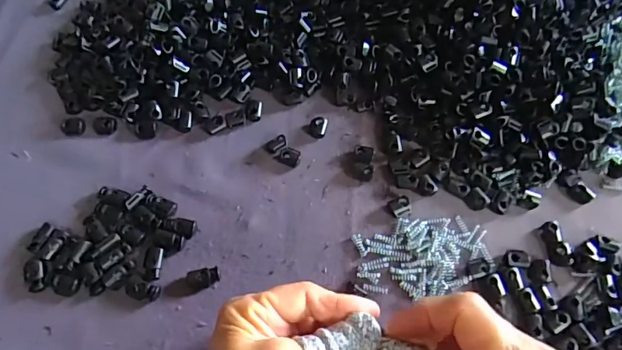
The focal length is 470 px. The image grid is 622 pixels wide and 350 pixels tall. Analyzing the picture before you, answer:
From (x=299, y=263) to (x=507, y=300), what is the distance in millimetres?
132

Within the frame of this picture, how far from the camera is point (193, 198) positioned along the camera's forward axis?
12.67 inches

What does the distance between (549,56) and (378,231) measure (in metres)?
0.180

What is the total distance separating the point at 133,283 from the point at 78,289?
0.116 ft

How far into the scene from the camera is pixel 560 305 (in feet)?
0.960

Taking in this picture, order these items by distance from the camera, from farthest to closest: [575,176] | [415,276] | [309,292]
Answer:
[575,176] > [415,276] > [309,292]

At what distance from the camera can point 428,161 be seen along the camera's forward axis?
33.2 centimetres

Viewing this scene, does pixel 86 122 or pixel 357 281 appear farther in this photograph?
pixel 86 122

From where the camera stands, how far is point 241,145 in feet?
1.122

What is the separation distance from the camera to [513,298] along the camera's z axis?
0.293 m

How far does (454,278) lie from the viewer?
0.299 meters

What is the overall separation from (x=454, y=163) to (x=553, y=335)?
0.125 meters

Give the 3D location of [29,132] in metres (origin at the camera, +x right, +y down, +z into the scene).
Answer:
(-0.210, -0.032, 0.349)

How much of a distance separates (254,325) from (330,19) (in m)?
0.255

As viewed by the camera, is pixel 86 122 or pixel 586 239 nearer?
pixel 586 239

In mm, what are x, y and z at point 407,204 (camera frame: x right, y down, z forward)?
(65, 20, 317)

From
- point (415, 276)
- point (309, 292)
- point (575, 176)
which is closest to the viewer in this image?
point (309, 292)

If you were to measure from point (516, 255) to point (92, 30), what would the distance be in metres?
0.354

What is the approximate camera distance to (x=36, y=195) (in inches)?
12.82

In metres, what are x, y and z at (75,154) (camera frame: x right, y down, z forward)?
(-0.170, -0.015, 0.339)

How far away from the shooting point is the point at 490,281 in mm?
297

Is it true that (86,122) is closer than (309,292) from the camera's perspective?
No

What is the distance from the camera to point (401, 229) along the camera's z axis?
31.2cm
